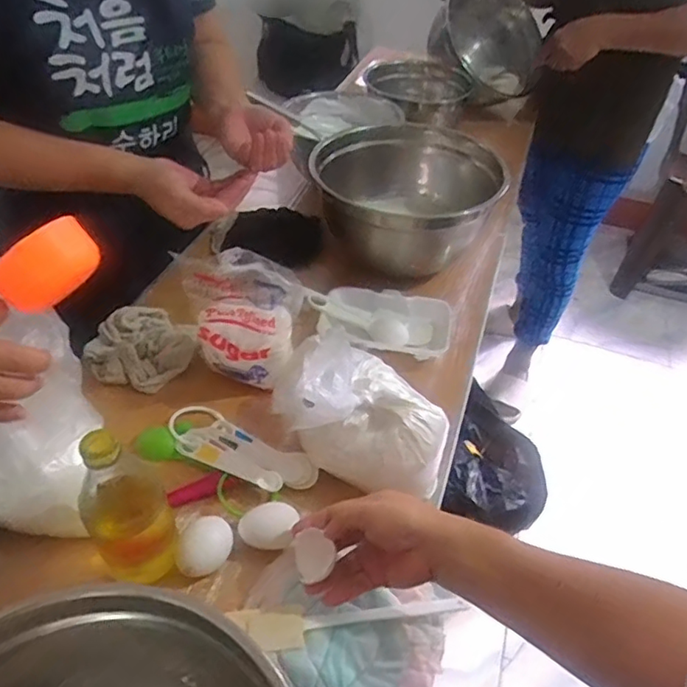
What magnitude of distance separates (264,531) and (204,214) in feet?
1.10

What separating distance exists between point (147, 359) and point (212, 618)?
401mm

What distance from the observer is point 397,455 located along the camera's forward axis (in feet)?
1.76

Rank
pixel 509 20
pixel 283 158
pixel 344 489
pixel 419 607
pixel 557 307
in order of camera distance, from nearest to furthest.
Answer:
pixel 419 607 → pixel 344 489 → pixel 283 158 → pixel 509 20 → pixel 557 307

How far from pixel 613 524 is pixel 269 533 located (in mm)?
1670

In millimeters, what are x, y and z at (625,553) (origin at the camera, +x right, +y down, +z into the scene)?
(915, 683, 1874)

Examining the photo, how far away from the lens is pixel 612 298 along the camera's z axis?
2.00 metres

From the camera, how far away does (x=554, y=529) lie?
6.160 ft

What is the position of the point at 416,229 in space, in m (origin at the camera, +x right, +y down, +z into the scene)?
(0.096, -0.149, 0.755)

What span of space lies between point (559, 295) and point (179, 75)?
114.1 centimetres

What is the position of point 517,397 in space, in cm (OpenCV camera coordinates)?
(50.3, 15.7, 167.6)

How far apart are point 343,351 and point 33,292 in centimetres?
26.4

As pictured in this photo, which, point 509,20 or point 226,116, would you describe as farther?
point 509,20

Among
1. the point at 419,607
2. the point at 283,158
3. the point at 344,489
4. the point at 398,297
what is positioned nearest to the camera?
the point at 419,607

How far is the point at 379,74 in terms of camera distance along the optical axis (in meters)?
1.16

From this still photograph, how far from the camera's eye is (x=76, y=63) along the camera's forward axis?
0.62 m

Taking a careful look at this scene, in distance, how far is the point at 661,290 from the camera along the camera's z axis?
6.708 feet

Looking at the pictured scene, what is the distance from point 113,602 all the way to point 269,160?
1.493ft

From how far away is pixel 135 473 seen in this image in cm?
48.2

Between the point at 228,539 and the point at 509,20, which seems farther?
the point at 509,20

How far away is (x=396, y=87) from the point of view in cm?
116.7

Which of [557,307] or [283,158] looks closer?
[283,158]

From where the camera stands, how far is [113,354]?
0.68m
